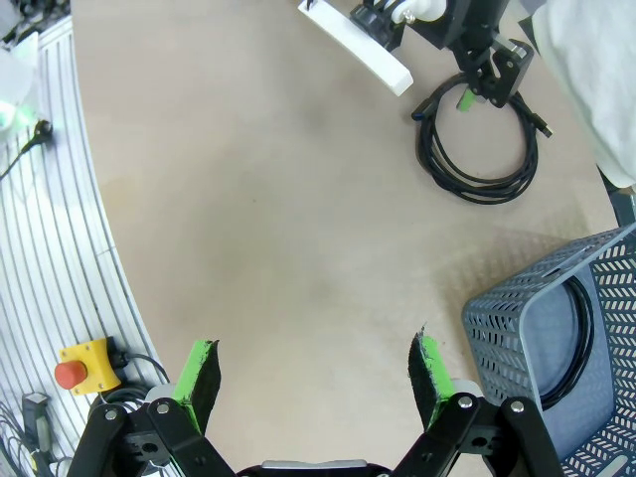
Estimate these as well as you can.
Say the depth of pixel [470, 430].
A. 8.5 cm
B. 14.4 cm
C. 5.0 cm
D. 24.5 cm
A.
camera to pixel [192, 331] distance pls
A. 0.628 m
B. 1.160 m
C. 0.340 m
C.
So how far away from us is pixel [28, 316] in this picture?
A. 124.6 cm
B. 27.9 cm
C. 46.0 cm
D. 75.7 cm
C.
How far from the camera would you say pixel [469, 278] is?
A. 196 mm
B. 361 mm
B.
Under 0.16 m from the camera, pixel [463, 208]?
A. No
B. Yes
A.
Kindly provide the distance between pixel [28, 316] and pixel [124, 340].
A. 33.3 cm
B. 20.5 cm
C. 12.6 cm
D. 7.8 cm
B.
